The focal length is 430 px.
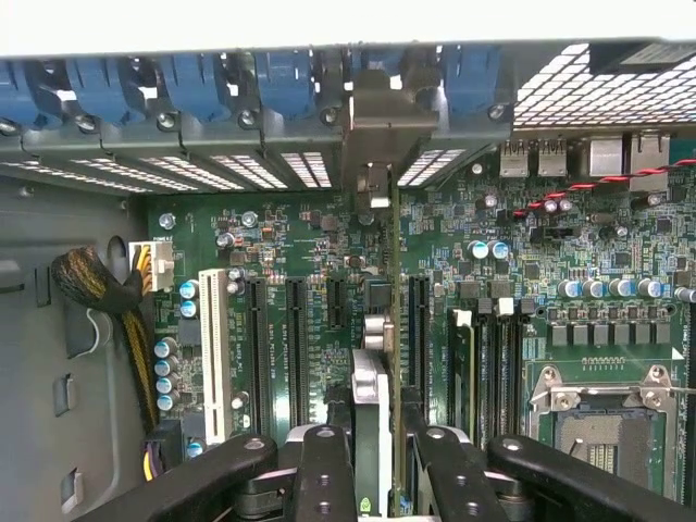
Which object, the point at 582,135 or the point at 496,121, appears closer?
the point at 496,121

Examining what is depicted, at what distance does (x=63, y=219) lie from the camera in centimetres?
16.3

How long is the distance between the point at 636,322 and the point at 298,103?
0.21m

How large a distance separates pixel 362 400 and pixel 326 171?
80mm

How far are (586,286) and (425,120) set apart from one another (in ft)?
0.51

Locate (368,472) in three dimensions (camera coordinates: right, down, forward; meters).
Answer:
(0.007, 0.065, 0.134)

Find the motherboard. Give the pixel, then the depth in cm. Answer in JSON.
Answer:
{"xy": [327, 250], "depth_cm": 21.6}

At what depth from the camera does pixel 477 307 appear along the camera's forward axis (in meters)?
0.20

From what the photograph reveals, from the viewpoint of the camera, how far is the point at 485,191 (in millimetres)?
212

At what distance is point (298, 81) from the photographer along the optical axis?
0.301 ft

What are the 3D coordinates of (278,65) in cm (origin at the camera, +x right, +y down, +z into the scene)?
(-1.4, -4.1, 8.8)

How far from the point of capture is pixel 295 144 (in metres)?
0.11

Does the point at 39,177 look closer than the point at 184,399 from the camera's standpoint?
Yes

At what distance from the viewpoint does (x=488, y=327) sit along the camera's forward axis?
0.21m

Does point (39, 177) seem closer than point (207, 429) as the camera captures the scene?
Yes

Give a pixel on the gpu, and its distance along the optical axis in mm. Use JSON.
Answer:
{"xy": [375, 436], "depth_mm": 134}

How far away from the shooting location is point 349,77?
102 millimetres

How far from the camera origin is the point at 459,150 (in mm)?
120

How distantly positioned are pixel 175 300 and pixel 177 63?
0.15 metres

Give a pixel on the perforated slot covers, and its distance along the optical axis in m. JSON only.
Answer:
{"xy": [208, 168], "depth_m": 0.140}
